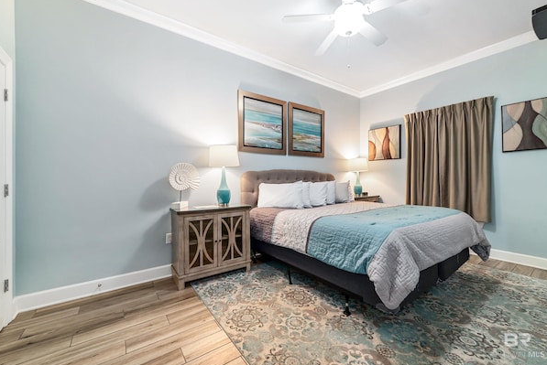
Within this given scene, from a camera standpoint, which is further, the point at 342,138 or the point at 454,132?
the point at 342,138

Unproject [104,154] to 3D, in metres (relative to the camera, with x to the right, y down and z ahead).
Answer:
(-1.66, -0.28, 2.25)

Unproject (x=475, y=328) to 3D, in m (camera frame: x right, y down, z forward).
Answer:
(1.45, 1.05, 1.68)

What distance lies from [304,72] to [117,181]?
10.5ft

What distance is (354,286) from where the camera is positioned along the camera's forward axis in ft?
5.83

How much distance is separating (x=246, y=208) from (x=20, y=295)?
6.72 feet

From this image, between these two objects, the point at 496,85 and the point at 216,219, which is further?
the point at 496,85

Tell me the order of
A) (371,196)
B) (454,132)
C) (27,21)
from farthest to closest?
(371,196) → (454,132) → (27,21)

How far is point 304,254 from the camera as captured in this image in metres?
2.20

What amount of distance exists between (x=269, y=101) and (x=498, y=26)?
291 cm

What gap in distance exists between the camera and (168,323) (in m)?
1.76

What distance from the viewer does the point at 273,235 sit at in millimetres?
2534

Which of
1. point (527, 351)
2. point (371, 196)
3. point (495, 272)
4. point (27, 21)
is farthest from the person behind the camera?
point (371, 196)

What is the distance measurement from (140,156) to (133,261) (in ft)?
3.61

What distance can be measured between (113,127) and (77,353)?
1.87 metres

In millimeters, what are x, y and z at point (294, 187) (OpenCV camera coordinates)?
(281, 69, 3060)

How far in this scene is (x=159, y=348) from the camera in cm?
151

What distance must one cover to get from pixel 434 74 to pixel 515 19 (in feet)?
3.73

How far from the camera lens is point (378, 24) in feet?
8.71

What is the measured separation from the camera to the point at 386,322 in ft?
5.75

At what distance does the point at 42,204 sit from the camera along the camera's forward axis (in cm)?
199

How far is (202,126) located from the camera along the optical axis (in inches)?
113

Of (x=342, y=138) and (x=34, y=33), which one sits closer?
(x=34, y=33)
